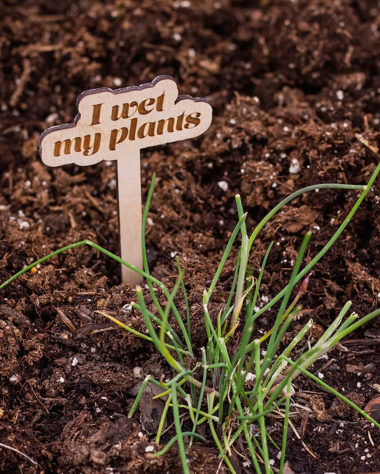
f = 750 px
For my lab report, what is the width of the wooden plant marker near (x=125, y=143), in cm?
6.6 centimetres

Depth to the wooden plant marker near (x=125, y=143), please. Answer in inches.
Depth: 13.2 inches.

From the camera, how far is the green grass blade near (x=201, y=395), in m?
Approximately 0.306 metres.

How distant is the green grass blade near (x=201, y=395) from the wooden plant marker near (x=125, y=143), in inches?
~4.5 inches

